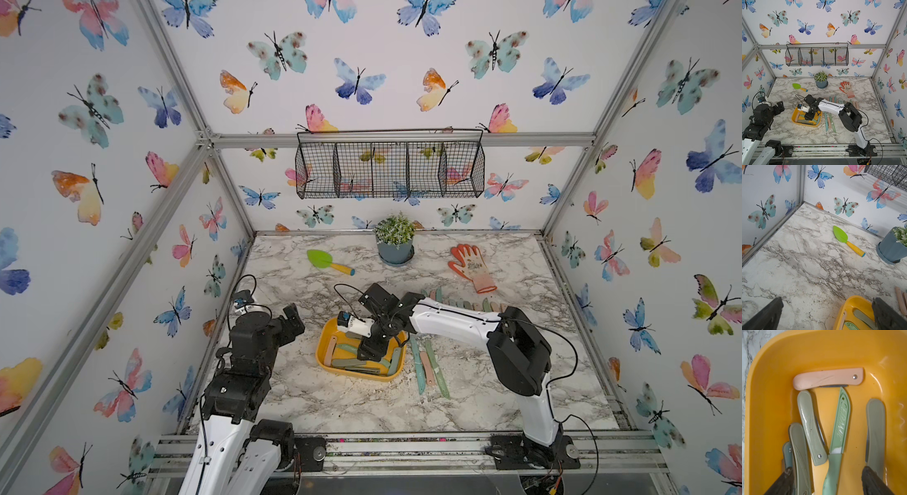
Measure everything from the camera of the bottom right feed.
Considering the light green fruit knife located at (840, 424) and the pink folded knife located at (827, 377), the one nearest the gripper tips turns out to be the light green fruit knife.
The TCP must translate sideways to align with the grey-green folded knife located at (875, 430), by 2.4 inches to the right.
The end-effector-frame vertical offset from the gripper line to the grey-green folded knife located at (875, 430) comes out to 0.5 inches up.
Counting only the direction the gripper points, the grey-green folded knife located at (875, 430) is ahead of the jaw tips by 1.7 inches.
